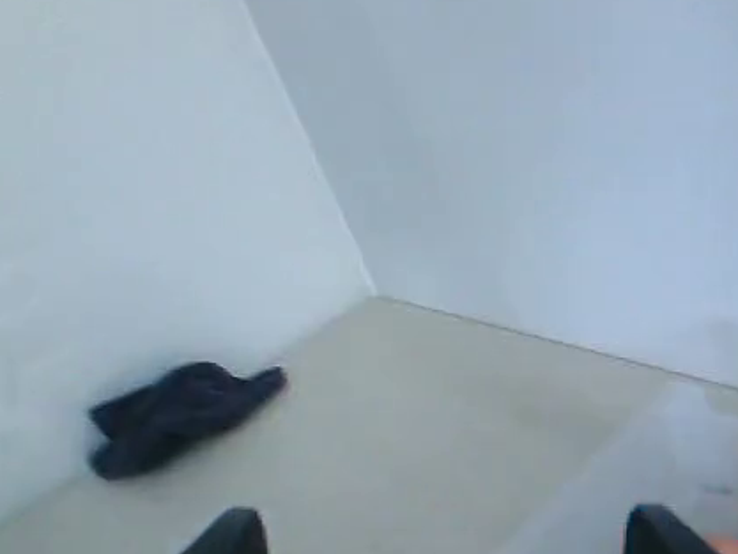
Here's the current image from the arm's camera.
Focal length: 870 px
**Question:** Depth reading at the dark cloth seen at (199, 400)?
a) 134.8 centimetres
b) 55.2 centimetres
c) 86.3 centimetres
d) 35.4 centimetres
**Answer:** c) 86.3 centimetres

